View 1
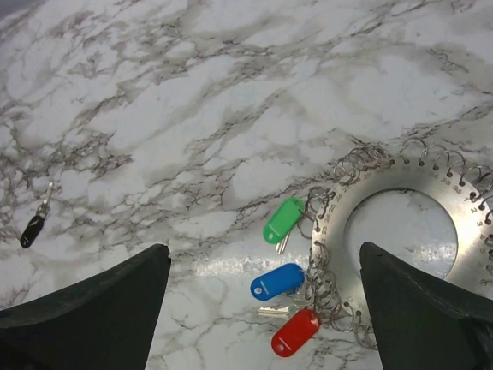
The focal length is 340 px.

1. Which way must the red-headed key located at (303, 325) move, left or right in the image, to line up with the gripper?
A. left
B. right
A. left
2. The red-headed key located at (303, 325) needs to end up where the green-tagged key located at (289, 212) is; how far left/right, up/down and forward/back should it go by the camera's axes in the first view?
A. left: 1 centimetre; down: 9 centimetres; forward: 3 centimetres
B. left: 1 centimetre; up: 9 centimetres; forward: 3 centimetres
B. left: 1 centimetre; up: 9 centimetres; forward: 3 centimetres
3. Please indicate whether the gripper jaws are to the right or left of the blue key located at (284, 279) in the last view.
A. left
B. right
A. left
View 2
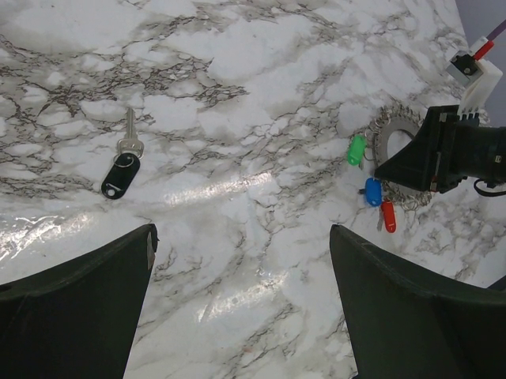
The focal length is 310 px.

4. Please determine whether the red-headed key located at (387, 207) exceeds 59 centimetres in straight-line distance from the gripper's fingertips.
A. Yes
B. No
B. No
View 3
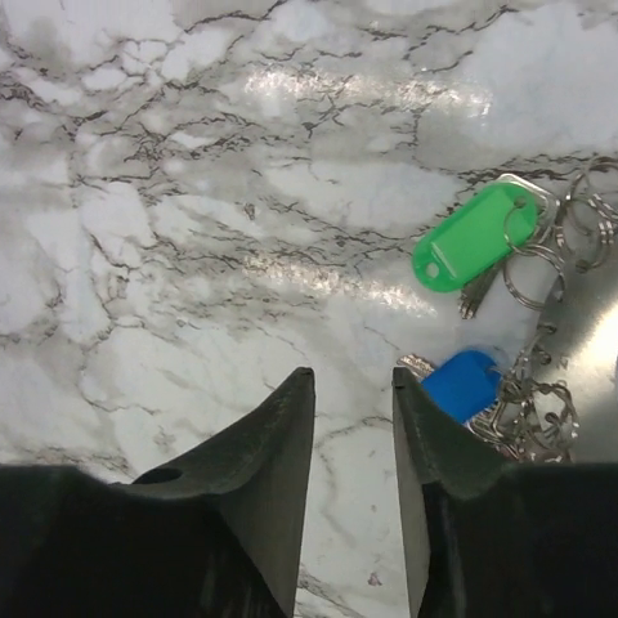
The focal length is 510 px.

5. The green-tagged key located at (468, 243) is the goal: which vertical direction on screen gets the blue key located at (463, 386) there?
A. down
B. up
B. up
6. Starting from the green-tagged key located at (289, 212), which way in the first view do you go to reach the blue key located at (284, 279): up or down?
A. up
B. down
B. down
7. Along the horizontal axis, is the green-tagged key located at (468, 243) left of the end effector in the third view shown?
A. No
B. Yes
A. No
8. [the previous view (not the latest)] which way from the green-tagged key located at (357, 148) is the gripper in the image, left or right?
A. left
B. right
A. left
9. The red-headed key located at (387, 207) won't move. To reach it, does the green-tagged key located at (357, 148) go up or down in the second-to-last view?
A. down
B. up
A. down
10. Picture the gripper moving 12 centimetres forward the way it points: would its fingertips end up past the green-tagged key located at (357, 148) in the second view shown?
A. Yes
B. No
B. No
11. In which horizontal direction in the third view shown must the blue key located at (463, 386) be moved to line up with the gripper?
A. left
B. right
A. left
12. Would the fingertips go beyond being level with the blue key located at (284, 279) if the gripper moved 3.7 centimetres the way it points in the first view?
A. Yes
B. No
B. No
